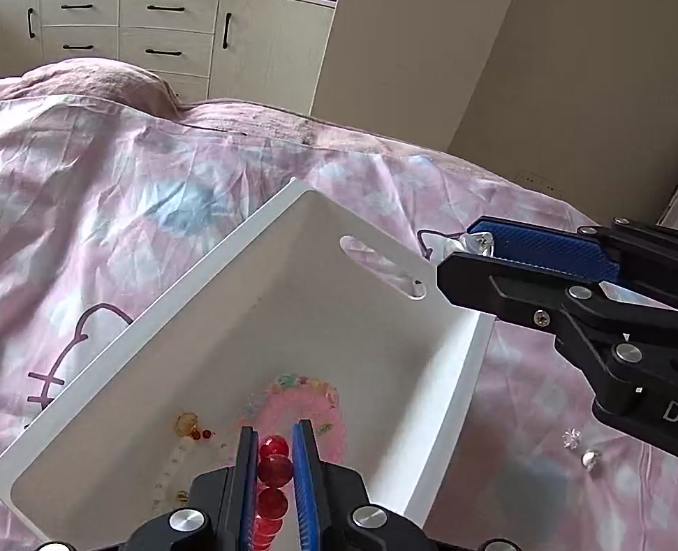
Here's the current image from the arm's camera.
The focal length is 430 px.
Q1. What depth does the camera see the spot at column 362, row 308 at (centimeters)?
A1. approx. 36.8 cm

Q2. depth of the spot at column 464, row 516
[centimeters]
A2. approx. 28.9 cm

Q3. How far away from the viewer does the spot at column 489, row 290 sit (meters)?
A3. approx. 0.133 m

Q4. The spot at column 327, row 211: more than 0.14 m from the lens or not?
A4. yes

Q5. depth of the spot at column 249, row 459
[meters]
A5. approx. 0.097 m

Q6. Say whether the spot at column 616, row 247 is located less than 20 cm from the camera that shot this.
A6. yes

